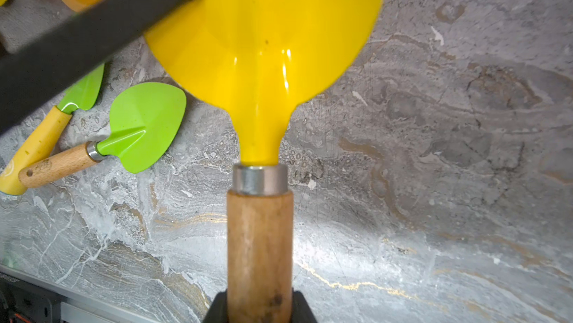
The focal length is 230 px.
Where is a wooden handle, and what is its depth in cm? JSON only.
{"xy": [259, 216], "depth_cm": 6.7}
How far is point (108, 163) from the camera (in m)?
0.24
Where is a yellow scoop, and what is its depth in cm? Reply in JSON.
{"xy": [270, 35], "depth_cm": 6.8}
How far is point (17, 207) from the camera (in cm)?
30.1
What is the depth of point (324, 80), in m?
0.07
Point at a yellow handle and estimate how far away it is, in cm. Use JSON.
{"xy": [36, 148], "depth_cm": 24.4}
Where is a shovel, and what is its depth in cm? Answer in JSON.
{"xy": [147, 109], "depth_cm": 21.5}
